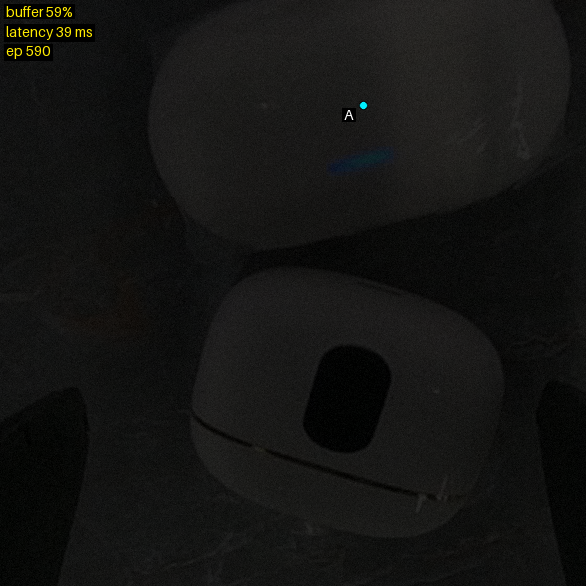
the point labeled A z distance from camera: 0.122 m
